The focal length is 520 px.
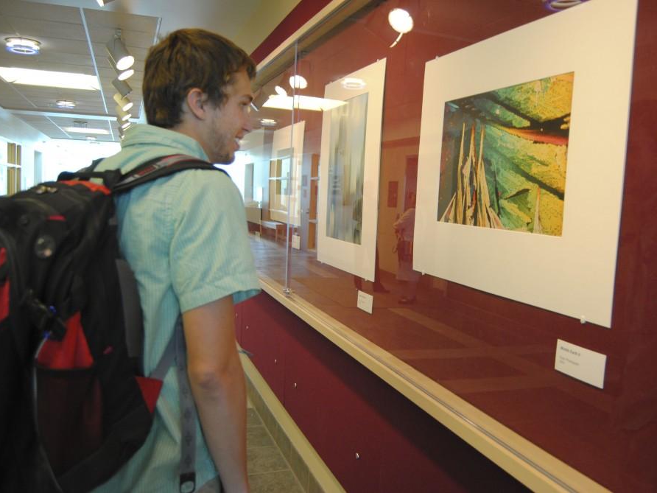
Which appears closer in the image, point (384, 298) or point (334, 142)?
point (384, 298)

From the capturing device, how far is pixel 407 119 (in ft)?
7.03

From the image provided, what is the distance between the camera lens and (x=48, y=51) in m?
7.15

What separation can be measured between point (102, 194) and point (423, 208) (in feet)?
4.20

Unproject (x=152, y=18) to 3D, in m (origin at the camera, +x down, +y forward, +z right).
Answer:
(-2.43, 5.54, -1.88)

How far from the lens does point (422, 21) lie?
2.02 metres

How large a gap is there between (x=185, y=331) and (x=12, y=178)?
1813 centimetres

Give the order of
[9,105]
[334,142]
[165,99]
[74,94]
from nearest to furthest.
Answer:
[165,99] < [334,142] < [74,94] < [9,105]

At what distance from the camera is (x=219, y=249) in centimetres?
110

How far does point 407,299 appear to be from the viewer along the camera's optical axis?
7.00ft

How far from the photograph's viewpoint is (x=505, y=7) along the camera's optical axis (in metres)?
1.58

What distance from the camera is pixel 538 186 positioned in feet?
4.65

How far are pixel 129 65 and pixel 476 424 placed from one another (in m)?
6.03

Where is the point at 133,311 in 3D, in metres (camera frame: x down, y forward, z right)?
(0.13, 1.05, -0.39)

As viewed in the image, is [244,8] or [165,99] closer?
[165,99]

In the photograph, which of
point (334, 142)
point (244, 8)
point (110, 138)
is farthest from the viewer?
point (110, 138)

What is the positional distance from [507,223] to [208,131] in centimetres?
90

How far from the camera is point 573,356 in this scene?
1.29m

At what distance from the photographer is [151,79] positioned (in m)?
1.31

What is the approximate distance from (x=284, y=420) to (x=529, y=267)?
2716 mm

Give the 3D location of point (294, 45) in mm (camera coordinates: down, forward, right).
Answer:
(-1385, 3572, -230)

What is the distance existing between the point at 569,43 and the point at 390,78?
1.08m
